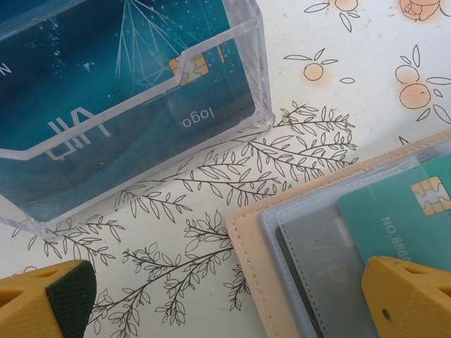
Operator: Estimate depth: the grey card at 317,267.
Robot: approx. 9.7cm
Operator: What's the horizontal offset of the grey card at 317,267 from the tool tip in this view?
Robot: right: 3.2cm
